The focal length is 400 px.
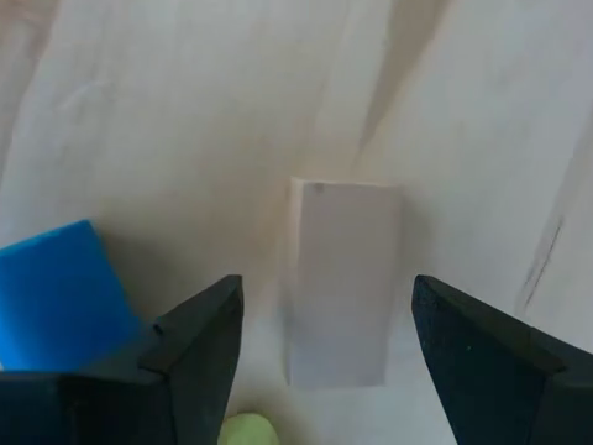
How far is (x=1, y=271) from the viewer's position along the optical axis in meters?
0.09

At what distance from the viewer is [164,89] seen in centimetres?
11.3

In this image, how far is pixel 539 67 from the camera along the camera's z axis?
128mm

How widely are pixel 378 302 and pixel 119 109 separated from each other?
0.310 ft

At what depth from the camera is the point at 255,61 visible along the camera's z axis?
0.12m

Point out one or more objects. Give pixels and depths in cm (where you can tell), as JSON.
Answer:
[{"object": "plain tan block", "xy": [342, 283], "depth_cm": 12.0}, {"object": "blue block", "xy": [42, 297], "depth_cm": 9.4}, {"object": "green block", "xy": [247, 432]}]

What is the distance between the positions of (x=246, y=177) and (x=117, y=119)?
39 millimetres

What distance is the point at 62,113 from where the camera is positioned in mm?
110

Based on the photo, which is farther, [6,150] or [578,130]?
[578,130]

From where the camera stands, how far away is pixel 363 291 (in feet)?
0.40

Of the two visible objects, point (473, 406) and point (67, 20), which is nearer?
point (473, 406)

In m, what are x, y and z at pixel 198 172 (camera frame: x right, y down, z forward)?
(-0.029, -0.015, 0.119)

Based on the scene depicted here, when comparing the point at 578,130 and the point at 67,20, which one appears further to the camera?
the point at 578,130

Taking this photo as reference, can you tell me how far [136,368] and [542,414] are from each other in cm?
6.2

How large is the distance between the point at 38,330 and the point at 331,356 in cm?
7.9

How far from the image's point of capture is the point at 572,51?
0.13 metres

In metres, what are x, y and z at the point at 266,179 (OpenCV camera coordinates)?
(-0.009, -0.013, 0.122)

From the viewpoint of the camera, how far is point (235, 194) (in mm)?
122
